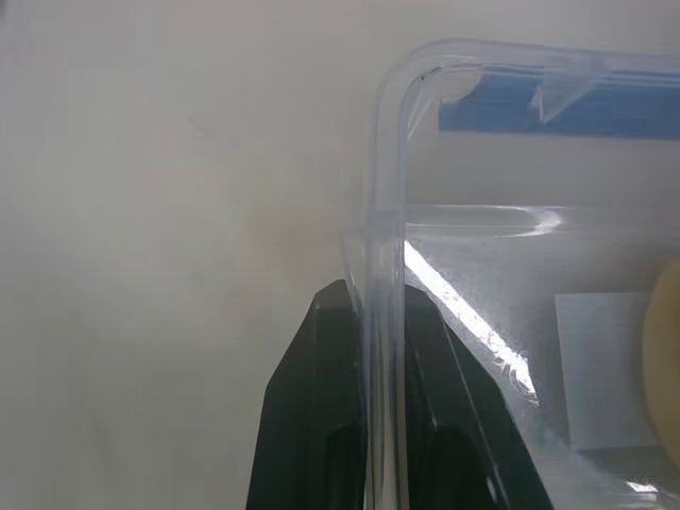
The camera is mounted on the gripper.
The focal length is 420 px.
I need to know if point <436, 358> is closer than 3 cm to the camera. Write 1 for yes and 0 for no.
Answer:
0
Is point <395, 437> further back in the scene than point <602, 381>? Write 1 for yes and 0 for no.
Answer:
0
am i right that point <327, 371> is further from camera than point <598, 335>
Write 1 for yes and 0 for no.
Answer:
0
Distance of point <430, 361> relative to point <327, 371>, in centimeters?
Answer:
1.7 cm
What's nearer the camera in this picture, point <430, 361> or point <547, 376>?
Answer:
Point <430, 361>
